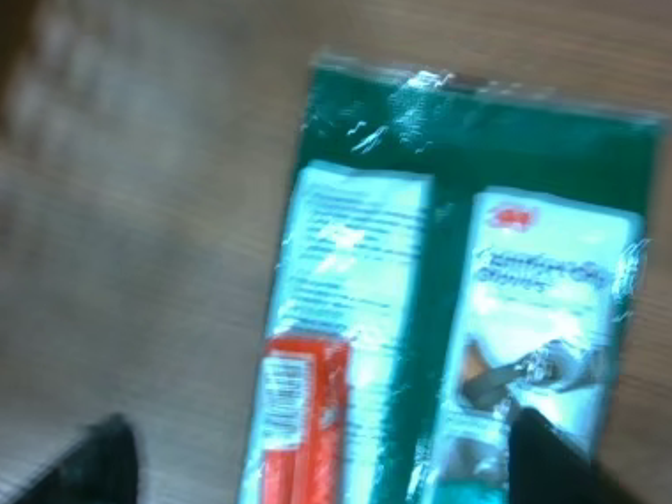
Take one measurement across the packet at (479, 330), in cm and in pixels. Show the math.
Actual span ≈ 13.5 cm
Opposite edges: (272, 293), (616, 355)
Span in pixels = sqrt((616 - 272)^2 + (355 - 293)^2) = 350 px
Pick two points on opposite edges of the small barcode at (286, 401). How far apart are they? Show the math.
Actual span ≈ 3.3 cm
Opposite edges: (286, 358), (286, 448)
Span in pixels = 448 - 358 = 90 px
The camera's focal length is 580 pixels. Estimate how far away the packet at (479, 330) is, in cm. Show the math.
Depth = focal length * actual span / span in pixels = 580 * 13.5 / 350 = 22.4 cm
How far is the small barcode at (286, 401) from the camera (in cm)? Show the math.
Depth = focal length * actual span / span in pixels = 580 * 3.3 / 90 = 21.3 cm
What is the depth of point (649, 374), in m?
0.224
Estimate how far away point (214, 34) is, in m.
0.251
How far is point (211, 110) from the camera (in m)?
0.249
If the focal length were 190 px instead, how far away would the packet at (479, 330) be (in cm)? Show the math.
Depth = focal length * actual span / span in pixels = 190 * 13.5 / 350 = 7.3 cm
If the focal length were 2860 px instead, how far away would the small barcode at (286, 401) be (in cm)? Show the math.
Depth = focal length * actual span / span in pixels = 2860 * 3.3 / 90 = 104.9 cm
